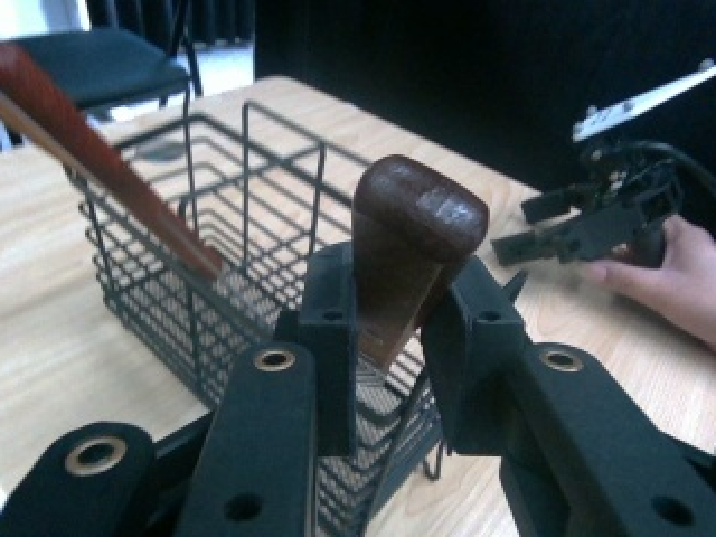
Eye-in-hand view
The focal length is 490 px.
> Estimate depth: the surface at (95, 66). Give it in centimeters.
101.6 centimeters.
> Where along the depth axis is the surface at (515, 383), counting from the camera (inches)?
2.9 inches.
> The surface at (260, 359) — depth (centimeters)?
7.1 centimeters.
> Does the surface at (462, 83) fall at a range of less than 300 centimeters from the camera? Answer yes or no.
Yes.
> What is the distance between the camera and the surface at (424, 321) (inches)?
3.8 inches.
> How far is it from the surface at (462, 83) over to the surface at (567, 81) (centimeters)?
28.9 centimeters.
